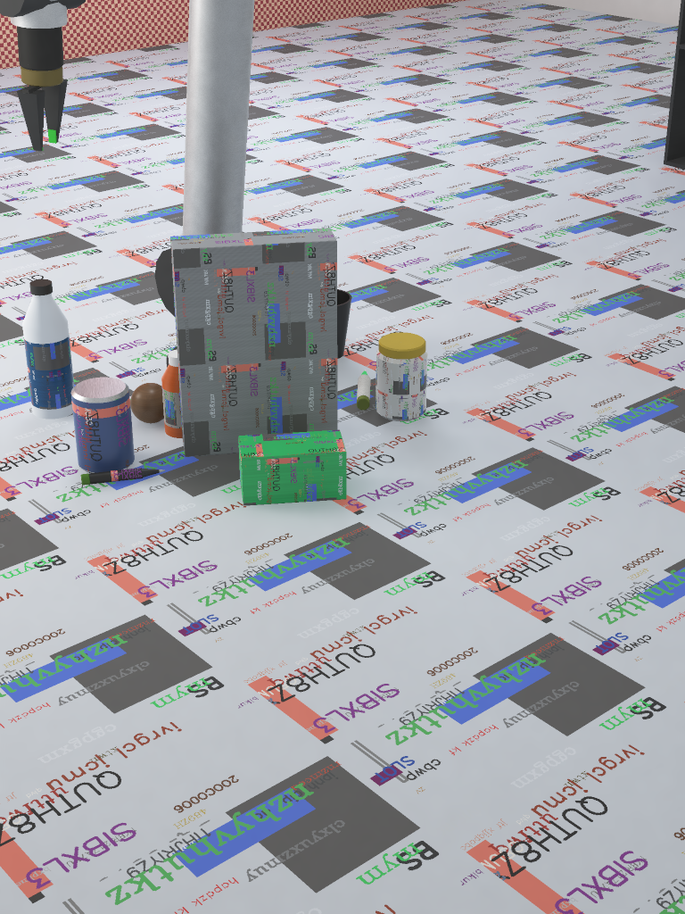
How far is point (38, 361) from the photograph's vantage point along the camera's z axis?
188.9cm

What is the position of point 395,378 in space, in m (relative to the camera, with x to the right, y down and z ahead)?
(0.073, -0.109, 1.885)

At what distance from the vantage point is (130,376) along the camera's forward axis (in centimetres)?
206.1

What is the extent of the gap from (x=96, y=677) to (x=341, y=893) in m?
0.39

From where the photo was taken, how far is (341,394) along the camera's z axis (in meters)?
2.00

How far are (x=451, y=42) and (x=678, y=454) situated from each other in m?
2.94

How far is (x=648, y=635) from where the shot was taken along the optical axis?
4.768 ft

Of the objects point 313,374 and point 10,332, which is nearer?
point 313,374

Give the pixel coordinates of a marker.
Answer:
[117, 475]

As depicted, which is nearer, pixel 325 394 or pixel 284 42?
pixel 325 394

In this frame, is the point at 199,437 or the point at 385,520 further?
the point at 199,437

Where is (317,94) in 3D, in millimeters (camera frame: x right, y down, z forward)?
(-68, -1002, 3770)

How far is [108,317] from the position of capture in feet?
7.47

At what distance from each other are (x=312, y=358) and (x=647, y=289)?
0.85m

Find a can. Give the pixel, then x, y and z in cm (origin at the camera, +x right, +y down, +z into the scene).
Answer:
[103,425], at (-30.6, -4.0, 174.2)

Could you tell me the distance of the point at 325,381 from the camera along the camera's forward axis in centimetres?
180.8

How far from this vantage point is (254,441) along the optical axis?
171.5 centimetres

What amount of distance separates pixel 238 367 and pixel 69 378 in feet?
0.94

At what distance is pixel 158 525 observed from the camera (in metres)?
1.66
